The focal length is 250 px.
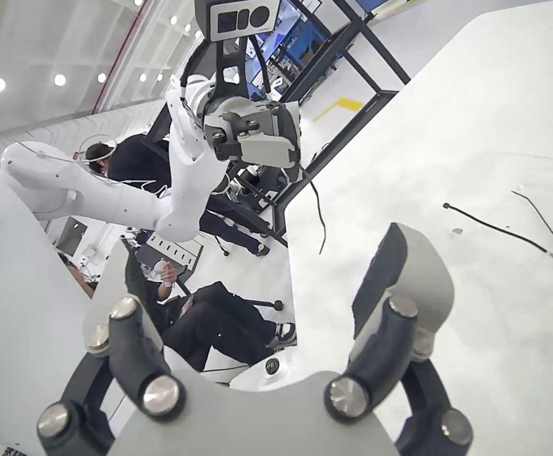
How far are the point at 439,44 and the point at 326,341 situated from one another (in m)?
2.092

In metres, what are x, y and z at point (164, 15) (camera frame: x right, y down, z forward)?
(-1.640, -3.097, 3.323)

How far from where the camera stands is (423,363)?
3.20 inches

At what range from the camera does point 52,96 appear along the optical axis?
3.079 m

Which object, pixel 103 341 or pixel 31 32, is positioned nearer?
pixel 103 341

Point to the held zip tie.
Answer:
(319, 210)

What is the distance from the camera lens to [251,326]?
43.87 inches

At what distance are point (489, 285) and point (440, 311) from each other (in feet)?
0.655

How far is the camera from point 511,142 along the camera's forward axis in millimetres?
272

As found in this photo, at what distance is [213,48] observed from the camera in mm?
240

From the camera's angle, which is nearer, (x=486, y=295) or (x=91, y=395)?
(x=91, y=395)

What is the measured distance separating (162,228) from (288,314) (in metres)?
0.950

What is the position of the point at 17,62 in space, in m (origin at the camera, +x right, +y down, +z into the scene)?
(-2.804, -1.764, 2.323)

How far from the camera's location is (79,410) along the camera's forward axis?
66mm

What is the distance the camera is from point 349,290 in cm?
36.0

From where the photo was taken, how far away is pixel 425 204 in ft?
1.081

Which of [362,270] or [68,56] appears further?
[68,56]

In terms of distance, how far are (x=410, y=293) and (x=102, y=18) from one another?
4491 mm
